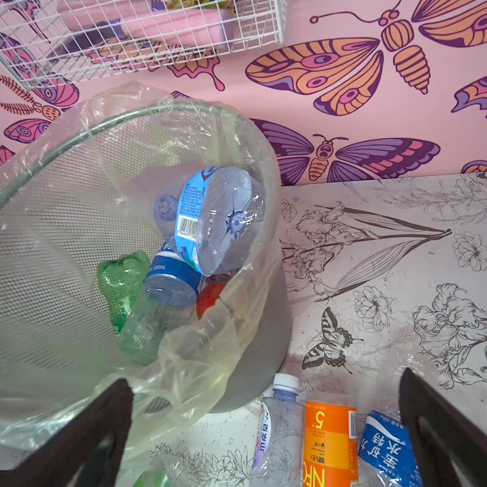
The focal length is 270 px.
| the orange-label bottle seen at (330, 464) distance along gripper axis (millimeters) | 91 |
| the orange-label bottle seen at (330, 464) offset from gripper (L/R) (millimeters; use signs: + is right) | 65 |
| EE-frame vertical error the orange-label bottle seen at (330, 464) (millimeters; use signs: + is down) | 226 |
